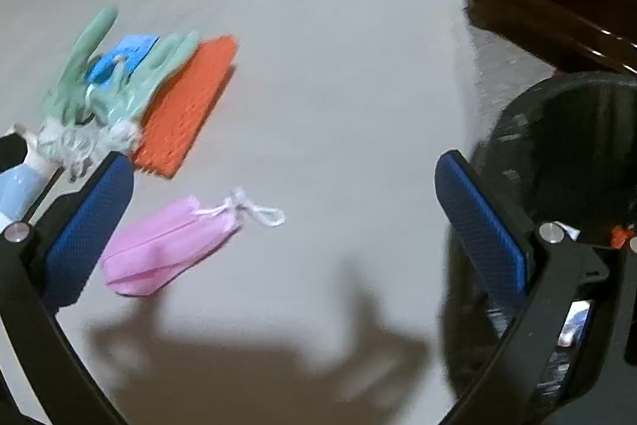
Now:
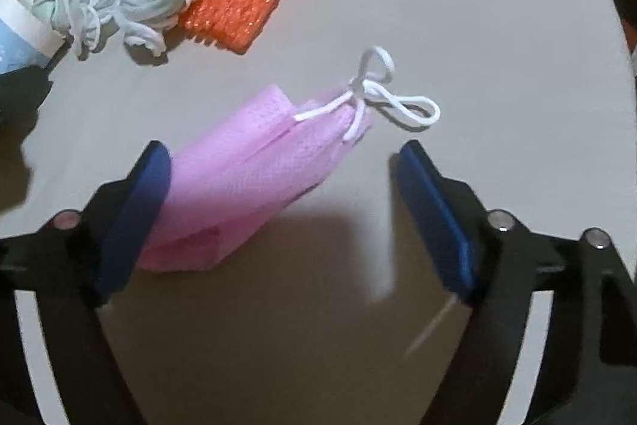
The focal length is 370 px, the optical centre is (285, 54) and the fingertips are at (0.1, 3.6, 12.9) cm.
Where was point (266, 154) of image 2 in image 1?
[180, 236]
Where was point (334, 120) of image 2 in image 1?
[220, 219]
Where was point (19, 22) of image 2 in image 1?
[31, 159]
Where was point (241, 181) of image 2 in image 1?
[167, 250]
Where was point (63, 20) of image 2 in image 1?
[58, 157]
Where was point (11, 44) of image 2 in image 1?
[27, 173]
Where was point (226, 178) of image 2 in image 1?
[158, 242]
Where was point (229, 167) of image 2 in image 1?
[159, 236]
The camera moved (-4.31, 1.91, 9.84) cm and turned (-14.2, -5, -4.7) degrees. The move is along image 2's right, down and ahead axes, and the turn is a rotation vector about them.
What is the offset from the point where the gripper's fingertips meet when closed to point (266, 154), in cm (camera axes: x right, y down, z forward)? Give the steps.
Same point in image 1: (180, 236)
Lens distortion: too large to triangulate
Depth by eye ≈ 11.8 cm
Right of the camera = (x - centre x) × depth / focal length = (266 - 285) × 11.8 / 370 = -0.6 cm
Down from the camera = (y - centre y) × depth / focal length = (154 - 54) × 11.8 / 370 = 3.2 cm
From the fingertips = (right, down, depth) - fingertips = (-0.6, 3.2, 11.8) - (0.1, 3.6, 12.9) = (-0.7, -0.4, -1.1) cm
Between the fingers? yes
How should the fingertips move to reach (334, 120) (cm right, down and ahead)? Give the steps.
Same point in image 1: (220, 219)
Lens distortion: too large to triangulate
Depth by eye ≈ 12.9 cm
Right of the camera = (x - centre x) × depth / focal length = (334 - 285) × 12.9 / 370 = 1.7 cm
Down from the camera = (y - centre y) × depth / focal length = (120 - 54) × 12.9 / 370 = 2.3 cm
From the fingertips = (right, down, depth) - fingertips = (1.7, 2.3, 12.9) - (0.1, 3.6, 12.9) = (1.6, -1.3, 0.0) cm
Between the fingers? maybe
